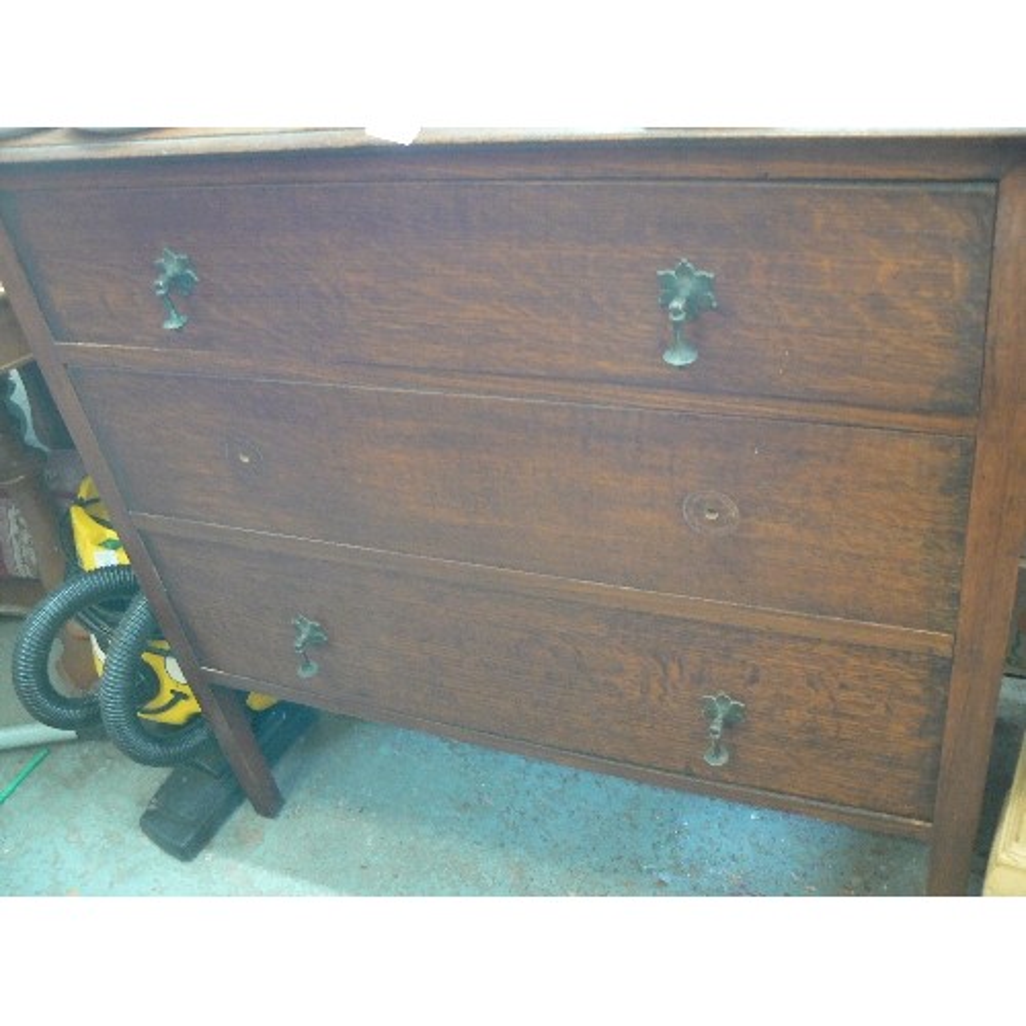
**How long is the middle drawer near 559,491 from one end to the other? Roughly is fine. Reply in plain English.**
I'd guess 0.8 m.

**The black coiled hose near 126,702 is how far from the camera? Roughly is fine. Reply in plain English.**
1.9 m, roughly.

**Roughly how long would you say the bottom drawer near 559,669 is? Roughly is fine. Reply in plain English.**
About 0.8 m, I think.

